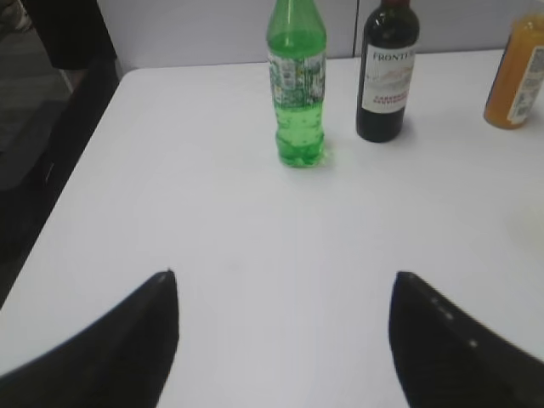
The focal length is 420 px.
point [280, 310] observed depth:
397 mm
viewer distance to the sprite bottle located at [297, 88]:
437 mm
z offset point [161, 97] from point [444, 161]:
138 mm
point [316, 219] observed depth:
474 mm
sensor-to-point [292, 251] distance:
445 mm
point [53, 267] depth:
446 mm
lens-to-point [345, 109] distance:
621 mm
